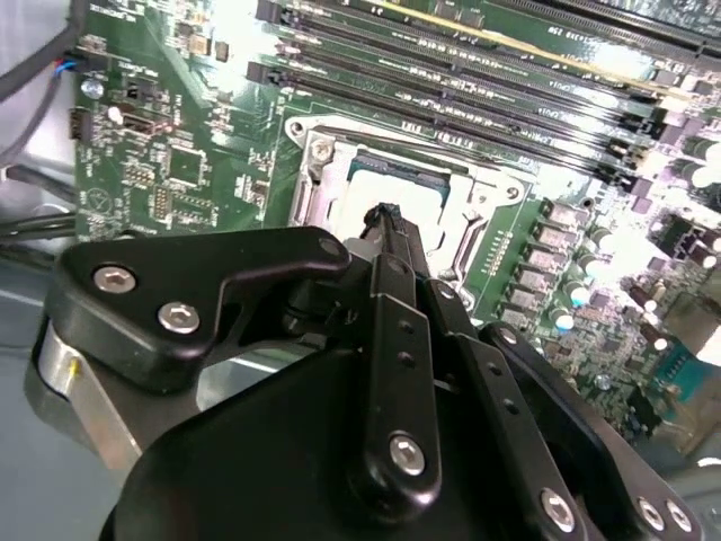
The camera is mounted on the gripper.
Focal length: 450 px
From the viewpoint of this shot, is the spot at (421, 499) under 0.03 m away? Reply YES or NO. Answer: NO.
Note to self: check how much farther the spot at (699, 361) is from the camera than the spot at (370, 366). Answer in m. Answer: 0.125 m.
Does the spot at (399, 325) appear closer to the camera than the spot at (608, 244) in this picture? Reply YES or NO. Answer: YES.
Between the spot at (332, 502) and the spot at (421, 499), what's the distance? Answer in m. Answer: 0.012 m.
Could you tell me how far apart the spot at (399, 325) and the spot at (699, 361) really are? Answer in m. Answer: 0.187 m.
